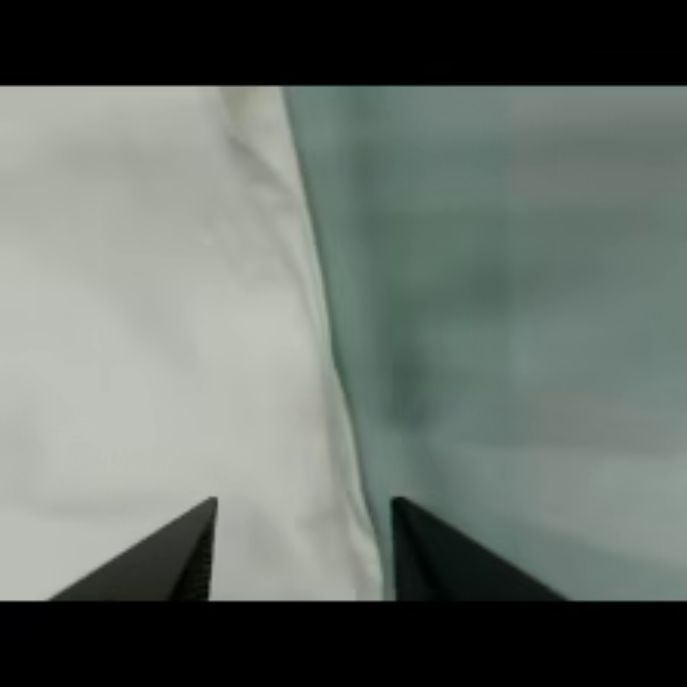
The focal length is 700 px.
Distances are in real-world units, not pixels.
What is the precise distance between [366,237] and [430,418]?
1.99 inches

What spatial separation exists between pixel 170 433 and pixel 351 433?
6.8cm

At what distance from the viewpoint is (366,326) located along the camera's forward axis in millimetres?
174

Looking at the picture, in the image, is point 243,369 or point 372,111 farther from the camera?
point 243,369

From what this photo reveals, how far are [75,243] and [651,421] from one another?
0.16m

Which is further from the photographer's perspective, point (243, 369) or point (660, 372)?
point (243, 369)

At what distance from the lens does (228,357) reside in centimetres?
20.1

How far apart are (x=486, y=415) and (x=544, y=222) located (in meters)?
0.05

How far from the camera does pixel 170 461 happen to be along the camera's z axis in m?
0.24

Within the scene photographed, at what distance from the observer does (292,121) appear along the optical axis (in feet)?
0.50

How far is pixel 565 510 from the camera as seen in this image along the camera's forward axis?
0.18 m

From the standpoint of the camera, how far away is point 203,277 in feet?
0.62

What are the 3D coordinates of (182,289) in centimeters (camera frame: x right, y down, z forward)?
(-3.2, -2.6, 19.5)

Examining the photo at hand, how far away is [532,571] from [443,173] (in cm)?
11.3

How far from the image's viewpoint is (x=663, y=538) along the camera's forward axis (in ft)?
0.56

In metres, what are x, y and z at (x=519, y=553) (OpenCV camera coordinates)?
(0.061, 0.047, 0.193)

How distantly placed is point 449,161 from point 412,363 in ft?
0.17

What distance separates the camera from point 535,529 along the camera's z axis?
0.19 m

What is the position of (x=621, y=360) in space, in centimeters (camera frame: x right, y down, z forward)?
(6.8, -0.5, 14.9)

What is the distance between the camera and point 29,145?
7.52 inches
